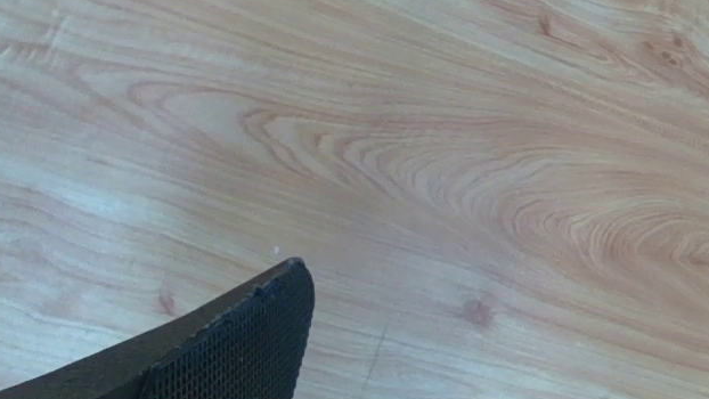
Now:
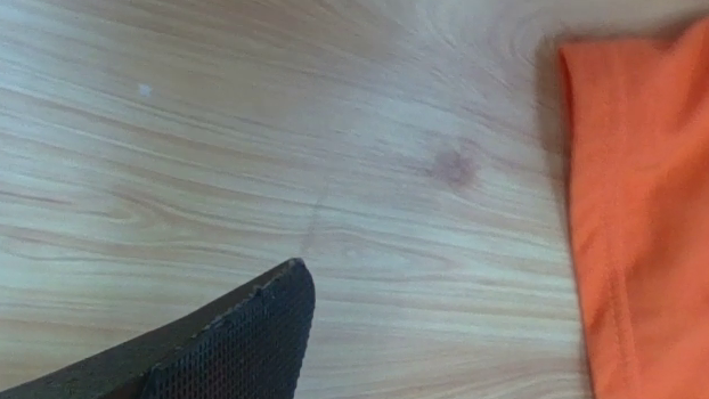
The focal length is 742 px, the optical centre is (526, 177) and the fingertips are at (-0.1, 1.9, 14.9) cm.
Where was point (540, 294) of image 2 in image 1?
out of view
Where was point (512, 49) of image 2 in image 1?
[514, 227]
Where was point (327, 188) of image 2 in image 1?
[388, 324]
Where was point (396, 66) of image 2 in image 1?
[436, 238]
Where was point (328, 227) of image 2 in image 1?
[388, 354]
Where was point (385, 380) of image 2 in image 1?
out of view
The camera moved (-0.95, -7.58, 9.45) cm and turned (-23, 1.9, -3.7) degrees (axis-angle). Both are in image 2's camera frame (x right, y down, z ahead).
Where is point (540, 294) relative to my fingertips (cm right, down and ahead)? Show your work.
Same point in image 1: out of view, so can't triangulate
Depth ≈ 28.4 cm
Right of the camera = (x - centre x) * depth / focal length = (540 - 526) * 28.4 / 742 = 0.5 cm
Down from the camera = (y - centre y) * depth / focal length = (294 - 177) * 28.4 / 742 = 4.5 cm
From the fingertips = (right, down, depth) - fingertips = (0.5, 4.5, 28.4) - (-0.1, 1.9, 14.9) = (0.6, 2.6, 13.5) cm
Between the fingers? no
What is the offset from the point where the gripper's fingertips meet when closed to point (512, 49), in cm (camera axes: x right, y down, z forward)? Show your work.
Same point in image 1: (514, 227)
Lens distortion: small
Without the rotation = (514, 227) rotated by (23, -1.9, 3.7) degrees = (494, -82)
Parallax in y = -82 - 49 = -131 px
Pixels from centre = -82 - 177 = -259 px
Depth = (focal length * move down - pixels from centre * move ahead) / parallax = (742 * (-7.58) - (-259) * 9.45) / (-131) = (-5624.36 - (-2447.55)) / (-131) = -3176.81 / (-131) = 24.3 cm
Right of the camera = (x - centre x) * depth / focal length = (512 - 526) * 24.3 / 742 = -0.5 cm
Down from the camera = (y - centre y) * depth / focal length = (49 - 177) * 24.3 / 742 = -4.2 cm
From the fingertips = (right, down, depth) - fingertips = (-0.5, -4.2, 24.3) - (-0.1, 1.9, 14.9) = (-0.4, -6.1, 9.4) cm
Between the fingers? no
